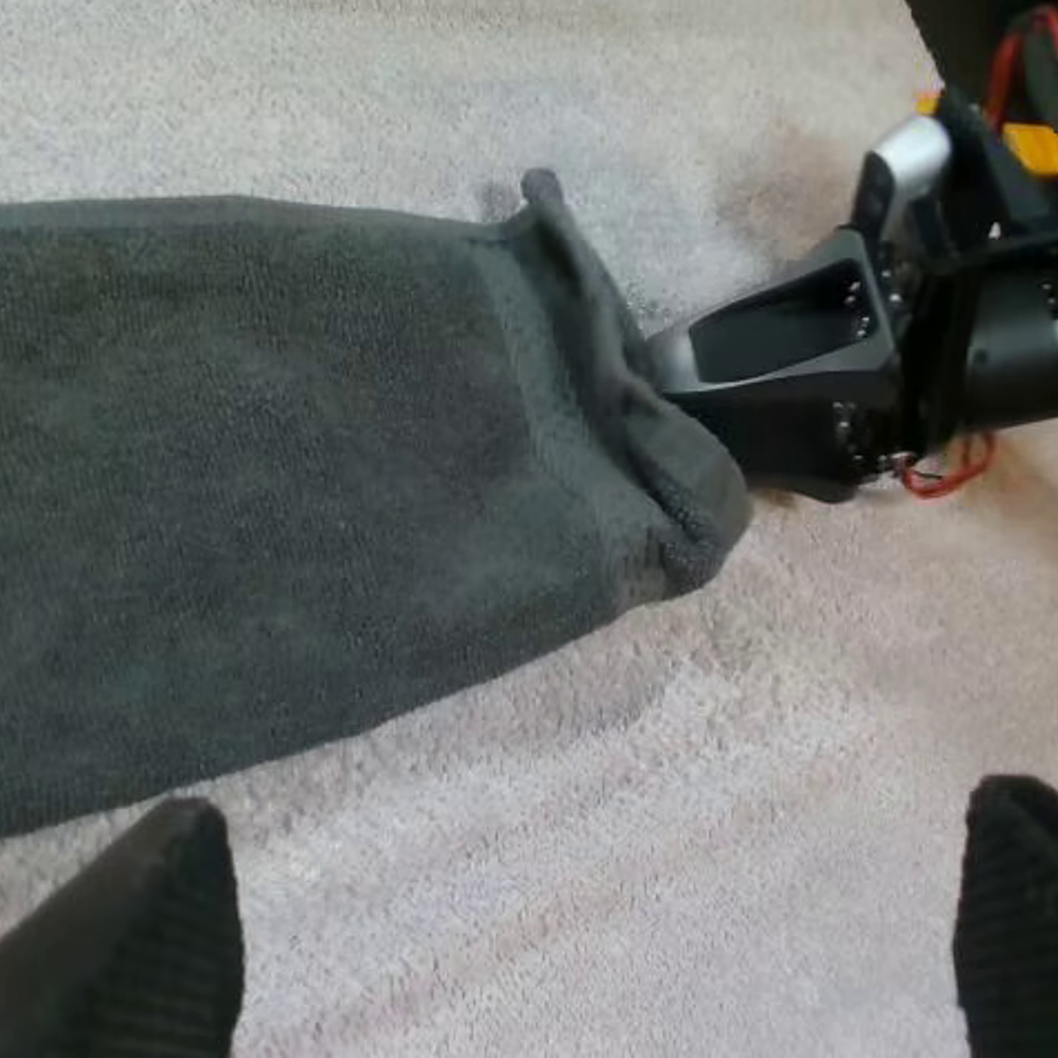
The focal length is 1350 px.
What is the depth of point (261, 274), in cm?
36.2
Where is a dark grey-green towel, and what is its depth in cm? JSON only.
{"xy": [192, 485], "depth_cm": 33.3}
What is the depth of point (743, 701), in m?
0.43
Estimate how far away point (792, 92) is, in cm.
58.1
